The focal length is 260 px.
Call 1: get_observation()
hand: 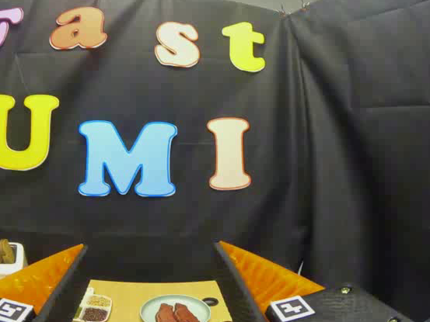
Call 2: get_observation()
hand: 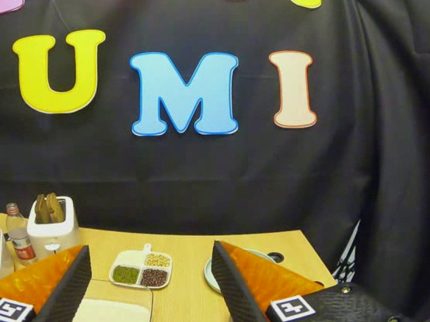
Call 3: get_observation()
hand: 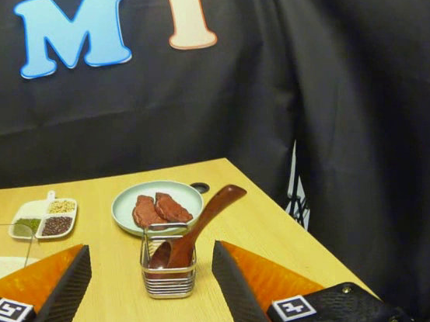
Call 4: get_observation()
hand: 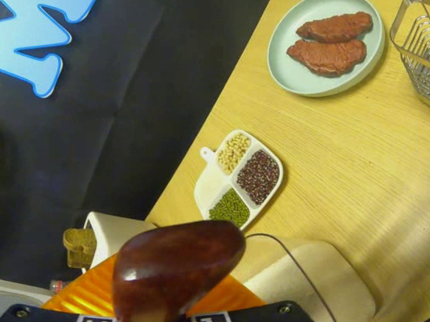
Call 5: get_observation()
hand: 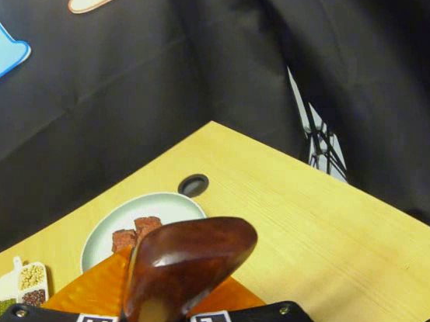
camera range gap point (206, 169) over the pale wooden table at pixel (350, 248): 20 centimetres.
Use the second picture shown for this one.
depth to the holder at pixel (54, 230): 47 centimetres.
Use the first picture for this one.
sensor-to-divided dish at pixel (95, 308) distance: 55 centimetres.
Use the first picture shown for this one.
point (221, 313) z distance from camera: 63 centimetres.
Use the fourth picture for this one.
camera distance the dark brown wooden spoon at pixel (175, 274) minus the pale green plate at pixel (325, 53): -25 centimetres.
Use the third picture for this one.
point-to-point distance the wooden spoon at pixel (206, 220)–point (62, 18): 74 centimetres.
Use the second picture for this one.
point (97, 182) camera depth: 78 centimetres.
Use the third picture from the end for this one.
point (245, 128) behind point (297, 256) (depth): 48 centimetres.
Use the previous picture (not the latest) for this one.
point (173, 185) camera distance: 58 centimetres.
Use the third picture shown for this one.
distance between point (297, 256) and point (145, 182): 40 centimetres.
